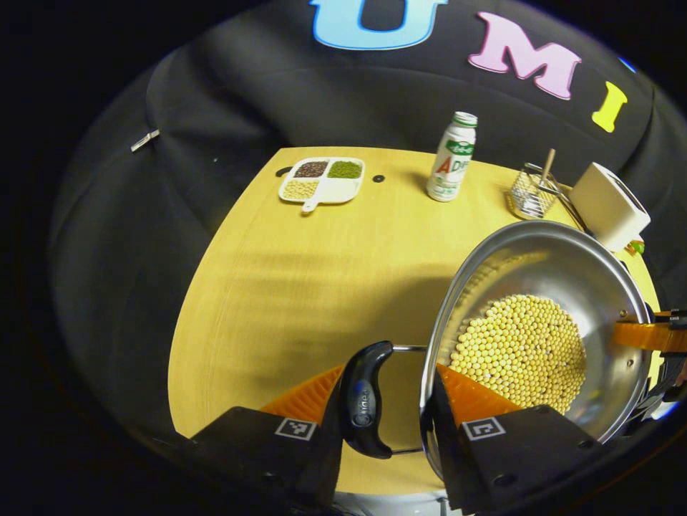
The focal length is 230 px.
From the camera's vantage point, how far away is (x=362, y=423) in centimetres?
8.0

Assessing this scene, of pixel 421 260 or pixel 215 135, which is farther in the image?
pixel 215 135

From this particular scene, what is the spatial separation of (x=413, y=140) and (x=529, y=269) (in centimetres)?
52.1

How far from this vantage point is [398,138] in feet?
1.740

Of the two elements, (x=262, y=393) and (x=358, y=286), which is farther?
(x=358, y=286)

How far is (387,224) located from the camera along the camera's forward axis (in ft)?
1.240

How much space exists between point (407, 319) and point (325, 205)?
10.65 inches

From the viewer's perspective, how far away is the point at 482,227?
0.359 meters

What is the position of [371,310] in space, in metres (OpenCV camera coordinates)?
(0.034, 0.077, 0.287)

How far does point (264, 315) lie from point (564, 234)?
1.201 ft

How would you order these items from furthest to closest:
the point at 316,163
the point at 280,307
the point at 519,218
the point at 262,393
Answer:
the point at 316,163 → the point at 519,218 → the point at 280,307 → the point at 262,393

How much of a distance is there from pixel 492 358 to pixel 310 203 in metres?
0.368

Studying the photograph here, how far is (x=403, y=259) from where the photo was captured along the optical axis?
1.095ft

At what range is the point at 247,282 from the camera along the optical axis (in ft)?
1.055

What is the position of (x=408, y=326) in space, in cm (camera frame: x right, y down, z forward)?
(8.0, 9.8, 26.8)

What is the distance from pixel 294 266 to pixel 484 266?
257 mm

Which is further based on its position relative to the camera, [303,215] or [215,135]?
[215,135]

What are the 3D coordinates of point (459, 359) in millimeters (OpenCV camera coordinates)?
(89, 94, 150)

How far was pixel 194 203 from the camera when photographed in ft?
1.977

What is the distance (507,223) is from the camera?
14.19 inches

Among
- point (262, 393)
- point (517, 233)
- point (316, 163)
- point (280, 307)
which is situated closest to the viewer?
point (517, 233)

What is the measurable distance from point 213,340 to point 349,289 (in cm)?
21.7

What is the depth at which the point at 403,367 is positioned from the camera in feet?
0.771
